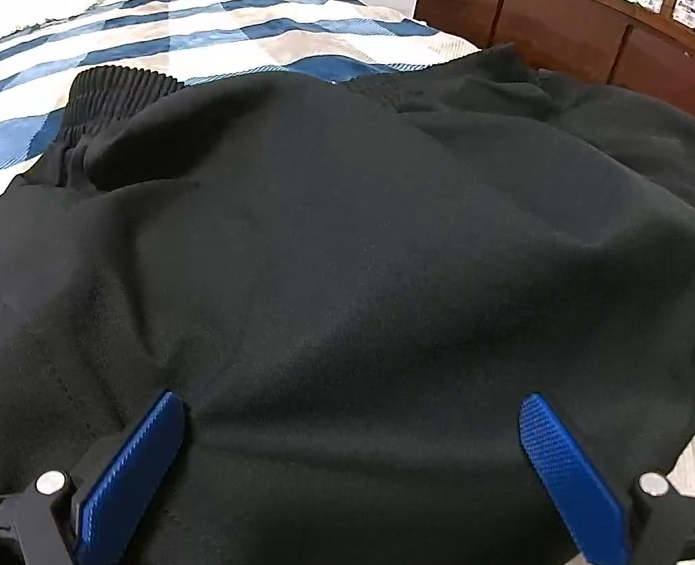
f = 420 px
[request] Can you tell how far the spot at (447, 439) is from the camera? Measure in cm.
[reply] Looks like 10.8 centimeters.
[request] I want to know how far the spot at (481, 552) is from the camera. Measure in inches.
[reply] Somewhere near 3.7 inches.
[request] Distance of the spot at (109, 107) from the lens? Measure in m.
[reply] I'd say 0.203 meters.
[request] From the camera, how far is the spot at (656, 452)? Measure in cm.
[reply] Maybe 10.5 centimeters.
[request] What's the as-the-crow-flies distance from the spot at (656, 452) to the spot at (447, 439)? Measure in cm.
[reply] About 7.8 centimeters.
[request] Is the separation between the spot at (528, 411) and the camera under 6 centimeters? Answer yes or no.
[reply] no
